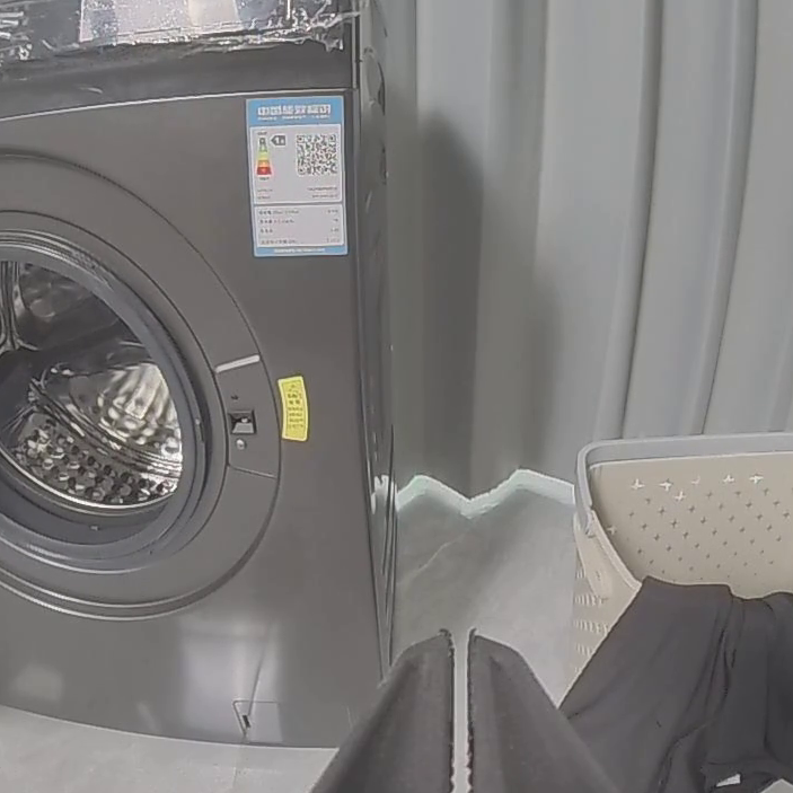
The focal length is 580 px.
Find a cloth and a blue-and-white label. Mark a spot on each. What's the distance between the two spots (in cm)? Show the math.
Cloth: pixel (714, 697), depth ≈ 40.7 cm
Blue-and-white label: pixel (293, 138), depth ≈ 38.2 cm
Offset in the image plane ≈ 54.2 cm
Depth offset = 40.7 - 38.2 = 2.5 cm
Straight-line distance = √(offset in the image plane² + depth offset²) = √(54.2² + 2.5²) = 54.3 cm
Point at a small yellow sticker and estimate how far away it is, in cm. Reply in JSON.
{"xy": [293, 385], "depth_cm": 44.5}
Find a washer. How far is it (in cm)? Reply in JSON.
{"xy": [68, 361], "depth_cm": 75.4}
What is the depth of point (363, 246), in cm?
42.8
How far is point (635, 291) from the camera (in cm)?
102.6
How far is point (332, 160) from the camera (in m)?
0.389
